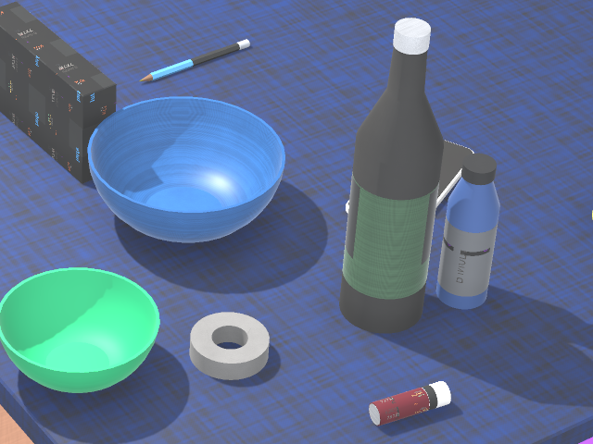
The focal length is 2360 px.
(1) What distance separates the pencil @ (196,60) from the bowl @ (185,166) in metres? Digits only.
Solution: 0.19
(2) depth of the pencil @ (196,60)
Report lengths in metres. Digits only.
Solution: 2.43
(3) The spot at pixel (270,214) from the spot at pixel (549,437), distance in metres? Digits only.
Solution: 0.38
